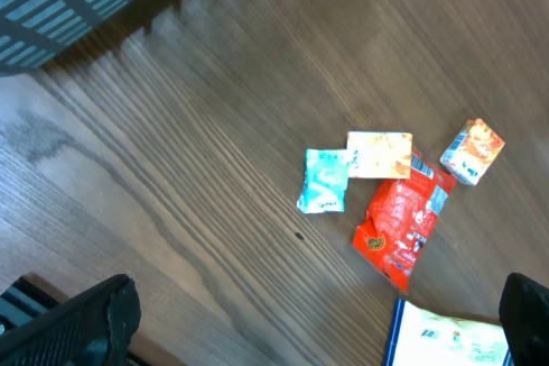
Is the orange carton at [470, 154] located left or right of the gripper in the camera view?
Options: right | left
right
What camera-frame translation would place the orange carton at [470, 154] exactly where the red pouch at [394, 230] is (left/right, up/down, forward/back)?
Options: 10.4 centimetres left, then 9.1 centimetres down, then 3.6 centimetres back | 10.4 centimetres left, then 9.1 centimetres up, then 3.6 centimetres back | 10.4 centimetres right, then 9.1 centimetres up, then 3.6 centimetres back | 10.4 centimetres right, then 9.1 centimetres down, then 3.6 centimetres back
10.4 centimetres left, then 9.1 centimetres down, then 3.6 centimetres back
